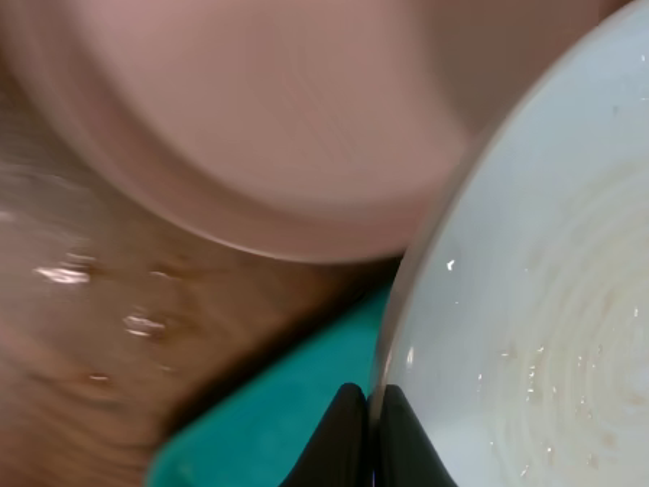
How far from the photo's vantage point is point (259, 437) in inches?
9.45

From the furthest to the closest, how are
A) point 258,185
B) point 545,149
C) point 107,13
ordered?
point 258,185 > point 107,13 > point 545,149

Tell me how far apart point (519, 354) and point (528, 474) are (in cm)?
3.7

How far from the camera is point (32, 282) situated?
0.19 metres

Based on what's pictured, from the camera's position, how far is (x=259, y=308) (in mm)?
213

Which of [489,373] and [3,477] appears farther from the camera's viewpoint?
[3,477]

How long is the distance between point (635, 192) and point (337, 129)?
11.0cm

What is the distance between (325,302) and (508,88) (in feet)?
0.40

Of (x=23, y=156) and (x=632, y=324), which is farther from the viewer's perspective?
(x=23, y=156)

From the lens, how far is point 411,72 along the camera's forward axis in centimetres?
17.7

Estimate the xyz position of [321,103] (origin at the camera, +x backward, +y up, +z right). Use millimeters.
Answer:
(-177, 53, -1)

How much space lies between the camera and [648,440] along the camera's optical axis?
12.3 cm

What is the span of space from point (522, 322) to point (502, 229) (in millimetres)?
24

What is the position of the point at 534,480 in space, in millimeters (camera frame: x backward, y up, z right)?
(-118, -62, 55)

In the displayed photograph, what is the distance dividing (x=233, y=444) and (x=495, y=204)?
197mm

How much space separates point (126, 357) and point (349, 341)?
0.10m

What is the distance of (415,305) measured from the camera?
0.10 metres

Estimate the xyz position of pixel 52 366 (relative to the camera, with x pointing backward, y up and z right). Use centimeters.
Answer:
(-20.9, -5.2, -11.3)

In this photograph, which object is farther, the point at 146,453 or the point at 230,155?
the point at 146,453

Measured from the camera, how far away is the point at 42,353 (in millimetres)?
205

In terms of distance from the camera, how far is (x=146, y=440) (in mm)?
234

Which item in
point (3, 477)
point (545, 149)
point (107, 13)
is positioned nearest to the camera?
point (545, 149)

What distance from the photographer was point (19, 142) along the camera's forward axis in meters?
0.17
